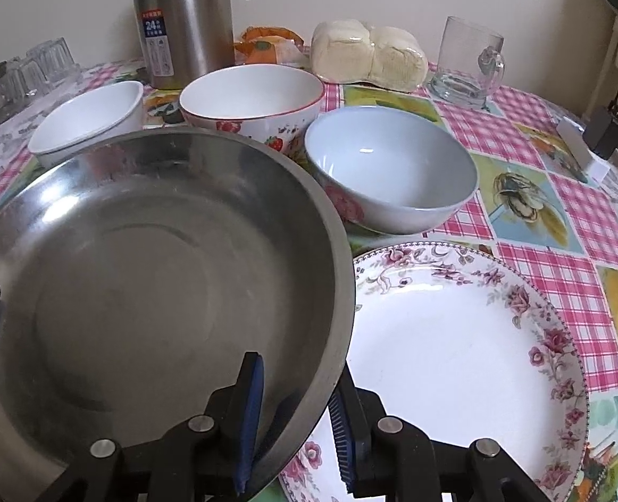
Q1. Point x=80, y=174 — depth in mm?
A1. 180 mm.

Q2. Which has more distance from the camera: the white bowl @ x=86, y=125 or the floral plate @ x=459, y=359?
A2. The farther one is the white bowl.

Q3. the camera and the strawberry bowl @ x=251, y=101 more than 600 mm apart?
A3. no

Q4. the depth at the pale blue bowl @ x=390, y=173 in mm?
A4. Estimated at 233 mm.

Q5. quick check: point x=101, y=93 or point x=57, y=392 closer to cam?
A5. It looks like point x=57, y=392 is nearer.

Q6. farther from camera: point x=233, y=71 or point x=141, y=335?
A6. Point x=233, y=71, by depth.

